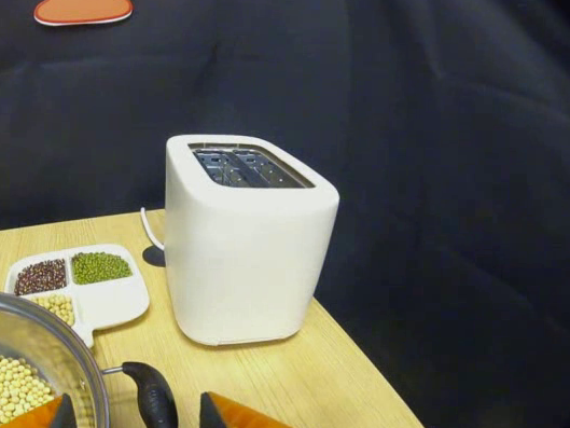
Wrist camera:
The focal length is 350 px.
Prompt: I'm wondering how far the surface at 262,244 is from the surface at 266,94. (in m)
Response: approx. 0.439m

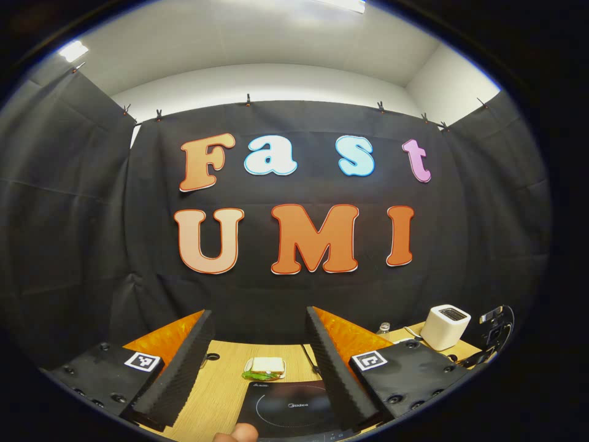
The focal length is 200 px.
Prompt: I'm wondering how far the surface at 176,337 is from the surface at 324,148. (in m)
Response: approx. 0.914m

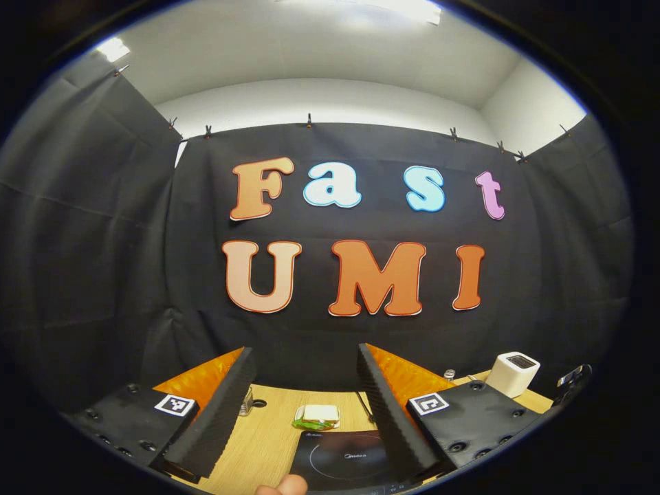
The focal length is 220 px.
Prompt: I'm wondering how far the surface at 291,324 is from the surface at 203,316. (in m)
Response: approx. 0.398m

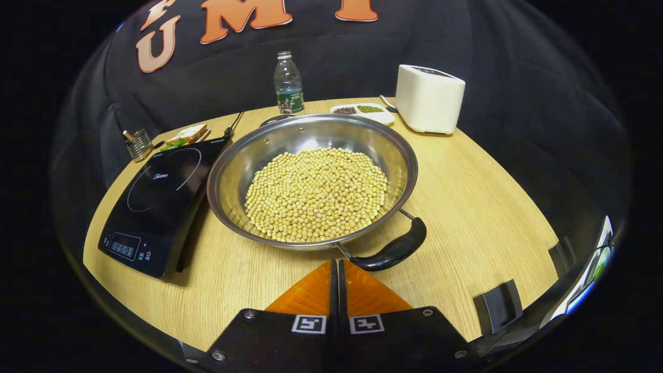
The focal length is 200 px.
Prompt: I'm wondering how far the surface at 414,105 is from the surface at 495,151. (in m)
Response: approx. 0.499m

